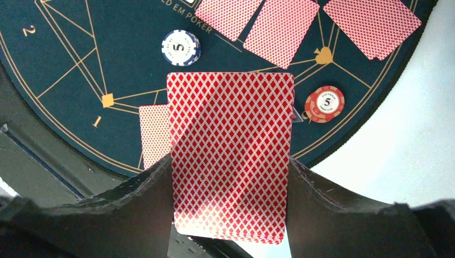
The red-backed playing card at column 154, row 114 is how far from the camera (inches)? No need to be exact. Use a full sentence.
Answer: Seen from the camera, the red-backed playing card at column 154, row 114 lies at a depth of 12 in.
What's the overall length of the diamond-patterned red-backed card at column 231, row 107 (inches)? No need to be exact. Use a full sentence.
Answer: From one end to the other, the diamond-patterned red-backed card at column 231, row 107 is roughly 4 in.
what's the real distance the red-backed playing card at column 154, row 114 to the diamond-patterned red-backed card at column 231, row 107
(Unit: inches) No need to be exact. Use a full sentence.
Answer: A string stretched from the red-backed playing card at column 154, row 114 to the diamond-patterned red-backed card at column 231, row 107 would measure 9 in.
